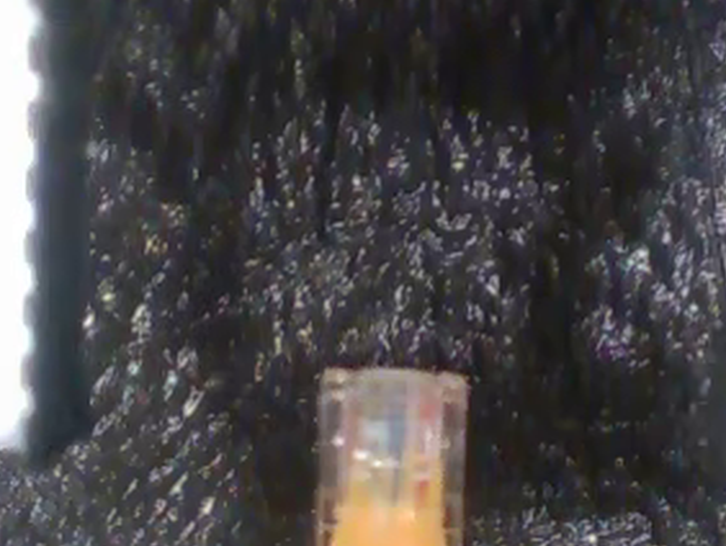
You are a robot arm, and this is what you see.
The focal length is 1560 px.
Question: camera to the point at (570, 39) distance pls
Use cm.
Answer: Around 40.3 centimetres

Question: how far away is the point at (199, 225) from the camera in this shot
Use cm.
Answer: Around 40.0 centimetres

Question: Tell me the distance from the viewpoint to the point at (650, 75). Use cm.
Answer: Around 39.9 centimetres

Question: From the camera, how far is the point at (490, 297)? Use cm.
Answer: Around 38.9 centimetres

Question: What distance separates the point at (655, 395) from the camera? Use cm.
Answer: Around 38.0 centimetres

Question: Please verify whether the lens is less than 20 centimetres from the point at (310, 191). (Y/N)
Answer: N

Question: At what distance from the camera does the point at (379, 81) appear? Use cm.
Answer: Around 40.5 centimetres

